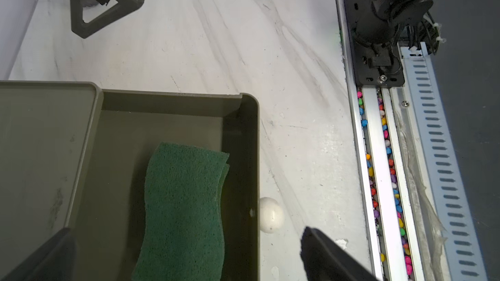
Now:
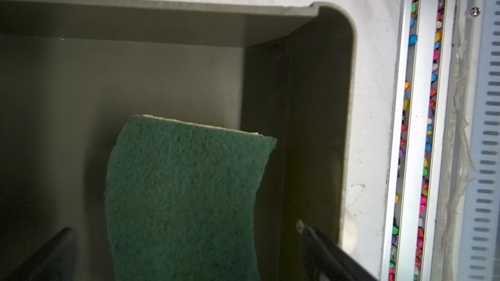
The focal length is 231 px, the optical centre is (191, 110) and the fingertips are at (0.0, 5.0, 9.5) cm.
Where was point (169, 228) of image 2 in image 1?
[174, 195]
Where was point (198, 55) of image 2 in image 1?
[198, 121]
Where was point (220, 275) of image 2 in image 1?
[199, 222]
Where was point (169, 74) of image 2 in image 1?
[181, 130]
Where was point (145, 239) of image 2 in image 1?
[162, 200]
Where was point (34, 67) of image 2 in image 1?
[112, 125]
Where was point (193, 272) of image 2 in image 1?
[185, 220]
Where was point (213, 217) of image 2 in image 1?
[197, 190]
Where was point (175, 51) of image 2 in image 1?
[186, 119]
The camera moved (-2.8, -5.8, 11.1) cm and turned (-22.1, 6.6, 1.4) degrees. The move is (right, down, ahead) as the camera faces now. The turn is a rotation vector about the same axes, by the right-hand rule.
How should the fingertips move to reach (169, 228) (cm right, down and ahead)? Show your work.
Match in image 1: (174, 195)
Lens distortion: small
Corrected for the turn = (174, 195) rotated by (22.1, -6.6, -1.4) degrees = (149, 103)
Shift in y = 103 − 228 = -125 px
Pixels from centre = 103 − 110 = -7 px
Depth = (focal length × move down − pixels from centre × move ahead) / shift = (231 × (-5.8) − (-7) × 11.1) / (-125) = (-1339.8 − (-77.7)) / (-125) = -1262.1 / (-125) = 10.1 cm
Right of the camera ≈ -1.0 cm
Down from the camera ≈ 4.8 cm
Offset = (right, down, depth) − fingertips = (-1.0, 4.8, 10.1) − (0.0, 5.0, 9.5) = (-1.0, -0.2, 0.6) cm
Between the fingers? maybe
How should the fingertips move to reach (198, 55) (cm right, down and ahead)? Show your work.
Match in image 1: (198, 121)
Lens distortion: small
Corrected for the turn = (198, 121) rotated by (22.1, -6.6, -1.4) degrees = (170, 29)
Shift in x = 170 − 198 = -28 px
Pixels from centre = 170 − 191 = -21 px
Depth = (focal length × move right − pixels from centre × move ahead) / shift = (231 × (-2.8) − (-21) × 11.1) / (-28) = (-646.8 − (-233.1)) / (-28) = -413.7 / (-28) = 14.8 cm
Right of the camera ≈ 0.4 cm
Down from the camera ≈ -3.3 cm
Offset = (right, down, depth) − fingertips = (0.4, -3.3, 14.8) − (0.0, 5.0, 9.5) = (0.4, -8.3, 5.3) cm
Between the fingers? no
